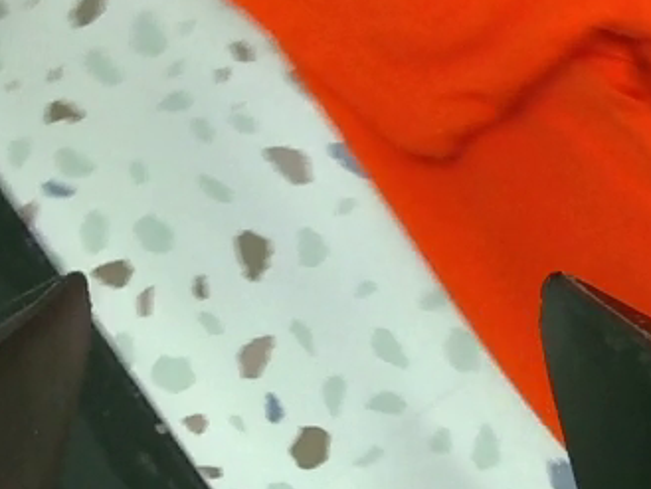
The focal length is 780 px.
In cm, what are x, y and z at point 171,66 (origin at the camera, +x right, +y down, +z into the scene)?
(-6.2, -7.2, 31.1)

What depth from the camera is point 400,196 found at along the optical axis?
0.896 ft

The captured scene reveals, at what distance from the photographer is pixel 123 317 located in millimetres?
333

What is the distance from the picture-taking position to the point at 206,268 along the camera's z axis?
1.030 feet

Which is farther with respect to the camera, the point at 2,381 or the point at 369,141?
the point at 369,141

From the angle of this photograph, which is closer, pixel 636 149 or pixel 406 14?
pixel 636 149

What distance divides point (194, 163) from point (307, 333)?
8.1 centimetres

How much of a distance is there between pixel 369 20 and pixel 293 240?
8.6 cm

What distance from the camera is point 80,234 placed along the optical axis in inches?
13.32

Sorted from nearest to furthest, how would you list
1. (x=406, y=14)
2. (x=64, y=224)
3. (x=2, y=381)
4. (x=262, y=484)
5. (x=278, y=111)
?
(x=2, y=381) → (x=406, y=14) → (x=278, y=111) → (x=262, y=484) → (x=64, y=224)

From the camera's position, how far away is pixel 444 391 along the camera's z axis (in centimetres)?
28.0

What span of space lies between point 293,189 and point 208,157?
0.04m

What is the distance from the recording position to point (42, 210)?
13.59 inches

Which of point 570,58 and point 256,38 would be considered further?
point 256,38

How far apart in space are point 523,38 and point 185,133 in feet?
0.45

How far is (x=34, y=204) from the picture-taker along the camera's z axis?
13.67 inches

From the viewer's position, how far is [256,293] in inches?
12.06

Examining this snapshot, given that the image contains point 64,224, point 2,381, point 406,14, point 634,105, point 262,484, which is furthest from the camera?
point 64,224

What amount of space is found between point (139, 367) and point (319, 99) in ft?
0.46

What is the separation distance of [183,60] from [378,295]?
122mm

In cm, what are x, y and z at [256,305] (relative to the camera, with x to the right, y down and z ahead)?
(-2.7, 2.4, 30.7)

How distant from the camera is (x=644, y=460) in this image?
10.5cm

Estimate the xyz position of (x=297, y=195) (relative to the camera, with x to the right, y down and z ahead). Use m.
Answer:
(-0.011, -0.019, 0.294)
